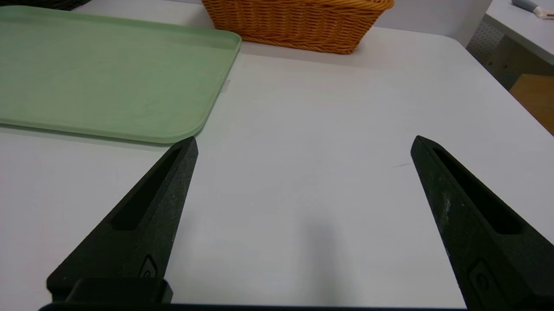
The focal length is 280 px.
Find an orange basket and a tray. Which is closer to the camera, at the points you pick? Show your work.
Orange basket: at (298, 23), depth ≈ 41.0 cm
Tray: at (107, 73), depth ≈ 33.7 cm
Comparison: 33.7 < 41.0
Closer: tray
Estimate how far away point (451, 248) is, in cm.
8.7
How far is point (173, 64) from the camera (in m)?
0.368
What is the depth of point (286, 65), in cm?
39.8
